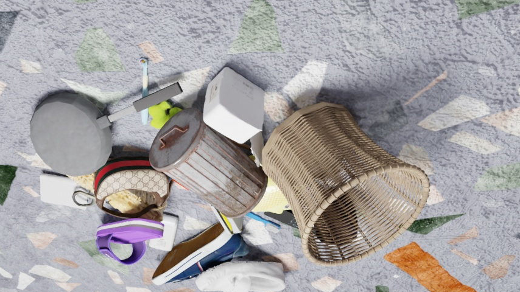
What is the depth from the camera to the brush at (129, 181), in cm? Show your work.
Opposite edges: (92, 186), (171, 186)
Real size across the view ~ 17.5 cm
Size in pixels = 171 - 92 = 79 px
Focal length ~ 560 px
Distance from the camera = focal length * real size / size in pixels = 560 * 17.5 / 79 = 124.1 cm
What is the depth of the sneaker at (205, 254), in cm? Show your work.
Opposite edges: (152, 278), (243, 239)
Real size across the view ~ 24.4 cm
Size in pixels = sqrt((243 - 152)**2 + (278 - 239)**2) = 99 px
Distance from the camera = focal length * real size / size in pixels = 560 * 24.4 / 99 = 138.0 cm
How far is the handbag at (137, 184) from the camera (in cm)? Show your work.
Opposite edges: (93, 186), (170, 186)
Real size across the view ~ 16.4 cm
Size in pixels = 170 - 93 = 77 px
Distance from the camera = focal length * real size / size in pixels = 560 * 16.4 / 77 = 119.3 cm
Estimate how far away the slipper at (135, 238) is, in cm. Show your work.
Opposite edges: (96, 234), (163, 234)
Real size across the view ~ 15.4 cm
Size in pixels = 163 - 96 = 67 px
Distance from the camera = focal length * real size / size in pixels = 560 * 15.4 / 67 = 128.7 cm
